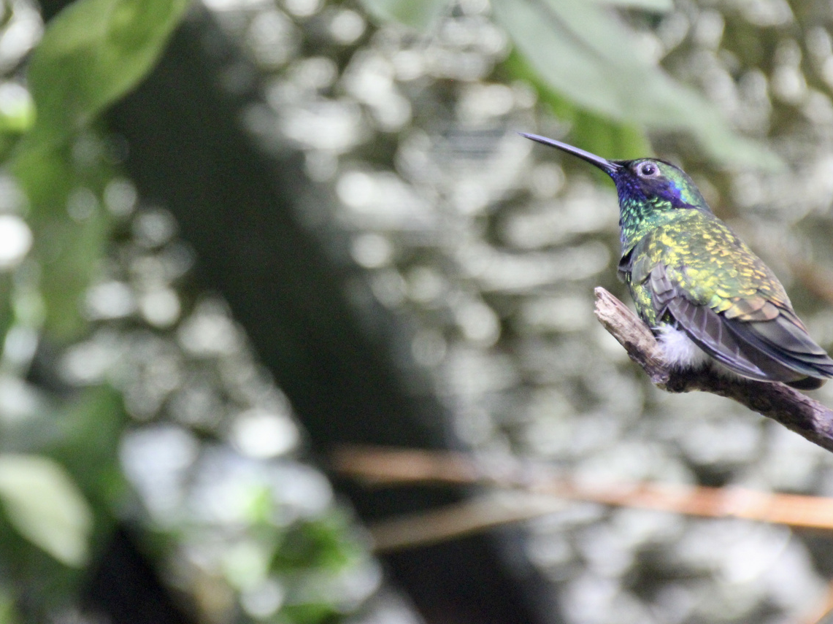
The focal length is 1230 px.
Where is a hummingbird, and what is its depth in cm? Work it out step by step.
Location: (704, 279)
Edges: (522, 133), (801, 387)
Size in the image = sqrt((801 - 522)**2 + (387 - 133)**2) = 377 px
Real size ~ 11.5 cm
Distance from the camera = focal length * real size / size in the image = 1230 * 11.5 / 377 = 37.5 cm
